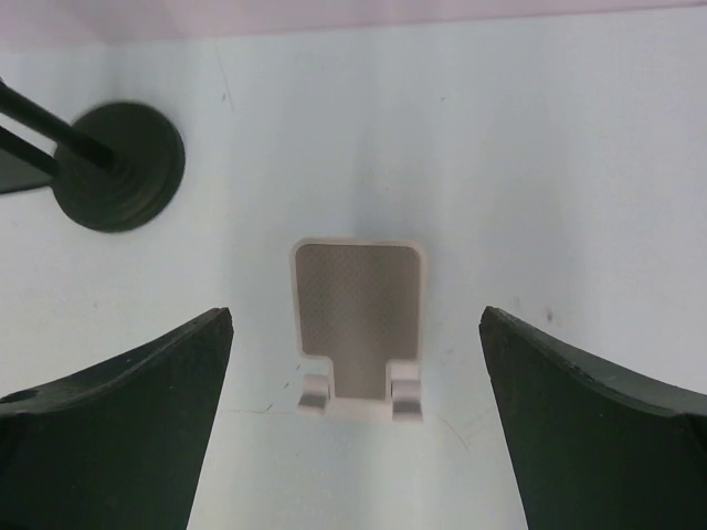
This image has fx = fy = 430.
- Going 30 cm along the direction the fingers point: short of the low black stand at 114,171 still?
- no
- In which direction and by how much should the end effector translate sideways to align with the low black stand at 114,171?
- left by 19.2 cm
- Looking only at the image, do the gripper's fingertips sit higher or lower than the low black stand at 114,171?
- lower
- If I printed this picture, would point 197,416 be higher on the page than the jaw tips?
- no
